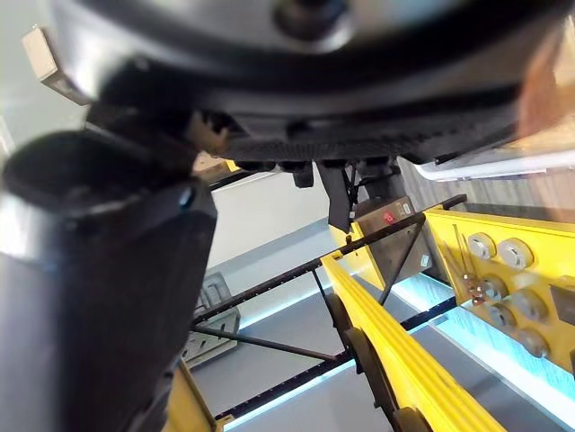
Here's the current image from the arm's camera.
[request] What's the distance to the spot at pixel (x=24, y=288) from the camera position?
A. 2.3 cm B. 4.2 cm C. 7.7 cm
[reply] B
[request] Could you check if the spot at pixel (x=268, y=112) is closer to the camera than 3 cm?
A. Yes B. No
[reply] B
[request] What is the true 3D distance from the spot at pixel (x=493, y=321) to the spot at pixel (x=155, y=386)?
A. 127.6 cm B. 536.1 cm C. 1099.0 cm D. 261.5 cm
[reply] A
